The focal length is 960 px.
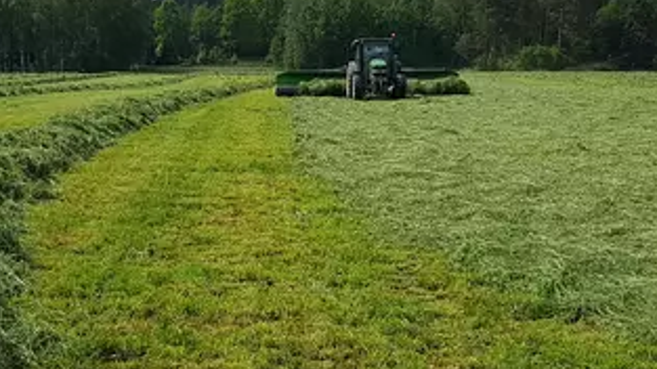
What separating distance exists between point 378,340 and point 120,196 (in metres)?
6.69

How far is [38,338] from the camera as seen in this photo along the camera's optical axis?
6.48 m

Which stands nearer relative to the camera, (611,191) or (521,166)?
(611,191)

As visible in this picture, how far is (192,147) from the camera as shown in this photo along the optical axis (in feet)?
60.2

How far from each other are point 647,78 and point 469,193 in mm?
46602

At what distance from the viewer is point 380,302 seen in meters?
7.48

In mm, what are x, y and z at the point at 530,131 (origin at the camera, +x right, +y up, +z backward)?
(4419, 1182, -21018)

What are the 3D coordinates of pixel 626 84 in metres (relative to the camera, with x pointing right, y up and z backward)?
(15.88, 5.32, -50.89)

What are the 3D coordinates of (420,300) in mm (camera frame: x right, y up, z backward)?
(724, -904, -7607)

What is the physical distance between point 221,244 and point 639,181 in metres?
6.52

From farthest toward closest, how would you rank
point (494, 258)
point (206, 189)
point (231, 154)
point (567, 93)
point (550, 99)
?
1. point (567, 93)
2. point (550, 99)
3. point (231, 154)
4. point (206, 189)
5. point (494, 258)

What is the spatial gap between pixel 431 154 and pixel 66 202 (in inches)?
275

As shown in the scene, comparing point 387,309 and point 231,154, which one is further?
point 231,154

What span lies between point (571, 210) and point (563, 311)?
4015mm

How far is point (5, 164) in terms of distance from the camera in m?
13.0

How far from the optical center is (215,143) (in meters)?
19.2

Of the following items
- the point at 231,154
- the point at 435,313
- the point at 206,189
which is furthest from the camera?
the point at 231,154

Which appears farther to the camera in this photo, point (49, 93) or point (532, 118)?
point (49, 93)

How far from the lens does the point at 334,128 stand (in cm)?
2242

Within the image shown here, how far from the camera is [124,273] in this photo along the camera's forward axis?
27.3 ft

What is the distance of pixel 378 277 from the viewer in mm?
8284

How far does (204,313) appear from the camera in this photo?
283 inches

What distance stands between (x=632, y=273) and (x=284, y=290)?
294cm
